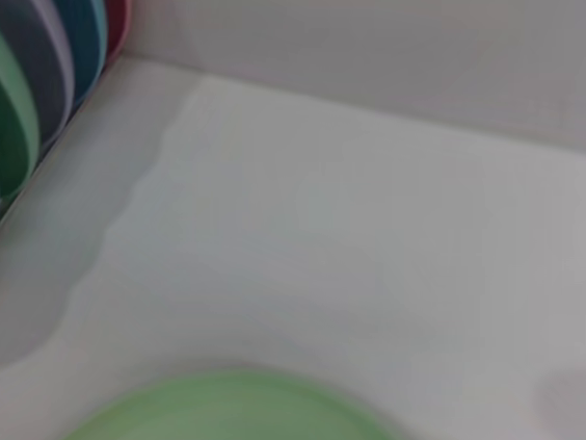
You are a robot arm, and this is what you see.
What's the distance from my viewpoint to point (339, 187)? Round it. It's about 35 centimeters away.
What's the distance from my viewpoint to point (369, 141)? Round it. It's about 37 centimeters away.
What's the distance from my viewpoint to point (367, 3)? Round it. It's about 33 centimeters away.
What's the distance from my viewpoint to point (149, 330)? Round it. It's about 32 centimeters away.
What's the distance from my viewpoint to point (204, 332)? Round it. It's about 31 centimeters away.
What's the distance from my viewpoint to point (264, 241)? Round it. It's about 34 centimeters away.
